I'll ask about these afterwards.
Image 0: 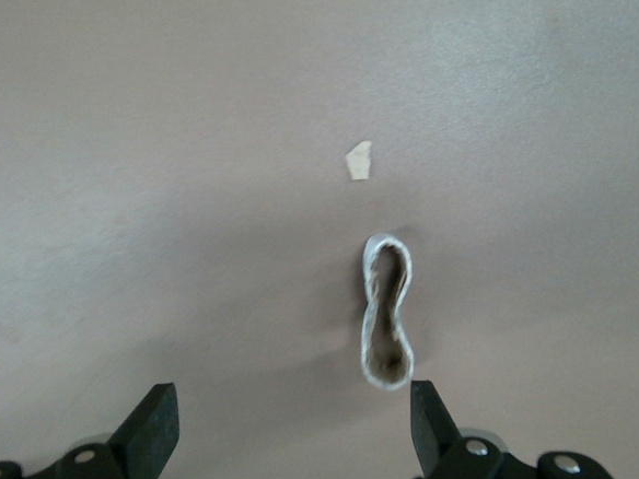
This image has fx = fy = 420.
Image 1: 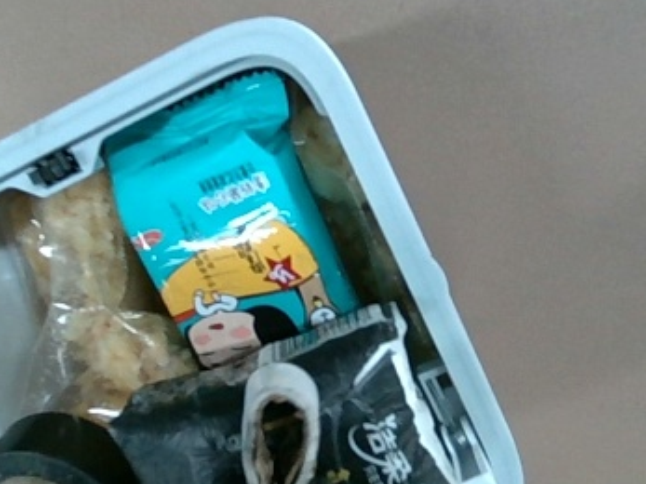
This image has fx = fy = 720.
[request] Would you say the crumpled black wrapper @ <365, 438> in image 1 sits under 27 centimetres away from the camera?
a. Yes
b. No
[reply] a. Yes
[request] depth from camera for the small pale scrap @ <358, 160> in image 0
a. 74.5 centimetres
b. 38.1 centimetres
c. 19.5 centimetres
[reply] c. 19.5 centimetres
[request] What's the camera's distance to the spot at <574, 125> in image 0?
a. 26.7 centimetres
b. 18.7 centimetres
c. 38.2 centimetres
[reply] b. 18.7 centimetres
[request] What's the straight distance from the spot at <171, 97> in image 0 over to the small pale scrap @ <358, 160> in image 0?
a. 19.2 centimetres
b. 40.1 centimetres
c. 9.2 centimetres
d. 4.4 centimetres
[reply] c. 9.2 centimetres
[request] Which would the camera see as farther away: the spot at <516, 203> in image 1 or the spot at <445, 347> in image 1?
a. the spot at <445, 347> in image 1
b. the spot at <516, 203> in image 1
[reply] b. the spot at <516, 203> in image 1
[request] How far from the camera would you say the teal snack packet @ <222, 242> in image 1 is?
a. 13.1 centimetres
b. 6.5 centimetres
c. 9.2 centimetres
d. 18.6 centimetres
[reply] d. 18.6 centimetres
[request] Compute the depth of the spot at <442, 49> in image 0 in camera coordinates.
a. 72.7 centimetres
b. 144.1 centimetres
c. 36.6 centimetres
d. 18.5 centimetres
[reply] d. 18.5 centimetres
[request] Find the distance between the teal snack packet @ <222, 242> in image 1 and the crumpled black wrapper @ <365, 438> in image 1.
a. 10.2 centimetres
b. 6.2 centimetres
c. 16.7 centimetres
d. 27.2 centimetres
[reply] b. 6.2 centimetres
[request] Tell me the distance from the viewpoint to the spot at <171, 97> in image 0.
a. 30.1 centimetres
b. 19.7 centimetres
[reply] b. 19.7 centimetres
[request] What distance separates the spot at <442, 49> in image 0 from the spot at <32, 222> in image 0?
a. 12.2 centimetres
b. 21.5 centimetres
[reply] b. 21.5 centimetres
